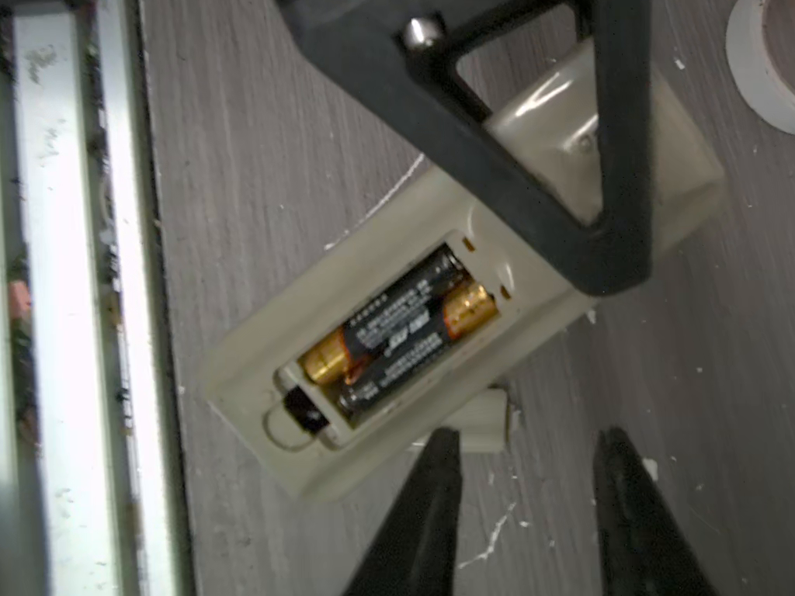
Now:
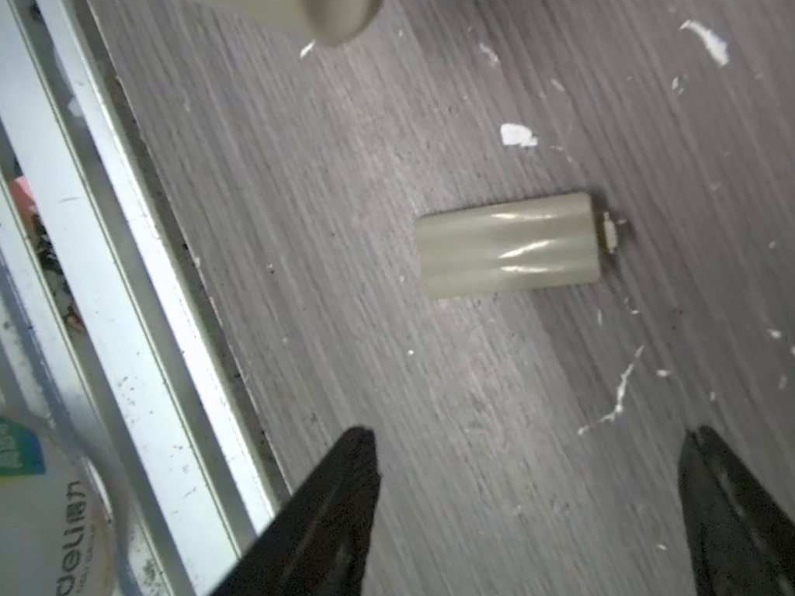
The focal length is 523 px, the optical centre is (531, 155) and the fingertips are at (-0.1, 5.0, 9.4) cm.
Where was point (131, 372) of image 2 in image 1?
[76, 485]
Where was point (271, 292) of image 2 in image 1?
[243, 427]
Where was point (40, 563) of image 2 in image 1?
out of view
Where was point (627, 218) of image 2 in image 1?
[522, 409]
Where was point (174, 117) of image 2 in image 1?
[203, 269]
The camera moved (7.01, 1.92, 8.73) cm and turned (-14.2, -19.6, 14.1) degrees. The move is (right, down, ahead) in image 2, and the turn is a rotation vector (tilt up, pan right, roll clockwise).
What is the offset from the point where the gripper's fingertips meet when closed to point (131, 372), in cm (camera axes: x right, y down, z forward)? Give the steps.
Same point in image 1: (76, 485)
Lens distortion: small
Without the rotation = (76, 485) rotated by (14.2, 19.6, -14.1) degrees = (407, 342)
Shift in x = 407 - 131 = 276 px
Pixels from centre = 407 - 531 = -124 px
Depth = (focal length * move right - pixels from centre * move ahead) / shift = (523 * 7.01 - (-124) * 8.73) / 276 = (3666.23 - (-1082.52)) / 276 = 4748.75 / 276 = 17.2 cm
Right of the camera ~ -13.1 cm
Down from the camera ~ 6.7 cm
Offset = (right, down, depth) - fingertips = (-13.1, 6.7, 17.2) - (-0.1, 5.0, 9.4) = (-13.0, 1.7, 7.8) cm
Between the fingers? no
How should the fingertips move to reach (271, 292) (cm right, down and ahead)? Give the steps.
Same point in image 1: (243, 427)
Lens distortion: small
Without the rotation = (243, 427) rotated by (14.2, 19.6, -14.1) degrees = (505, 292)
Shift in x = 505 - 271 = 234 px
Pixels from centre = 505 - 531 = -26 px
Depth = (focal length * move right - pixels from centre * move ahead) / shift = (523 * 7.01 - (-26) * 8.73) / 234 = (3666.23 - (-226.98)) / 234 = 3893.21 / 234 = 16.6 cm
Right of the camera ~ -8.3 cm
Down from the camera ~ 4.1 cm
Offset = (right, down, depth) - fingertips = (-8.3, 4.1, 16.6) - (-0.1, 5.0, 9.4) = (-8.2, -0.9, 7.2) cm
Between the fingers? no
